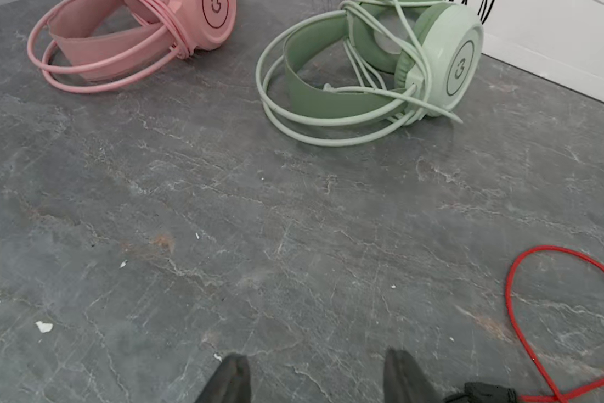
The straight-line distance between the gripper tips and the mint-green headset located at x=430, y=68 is 27cm.
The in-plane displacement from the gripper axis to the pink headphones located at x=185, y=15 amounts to 13cm to the left and 4cm up.
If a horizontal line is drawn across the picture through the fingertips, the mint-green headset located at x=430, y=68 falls above it.
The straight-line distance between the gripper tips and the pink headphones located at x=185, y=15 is 38cm.
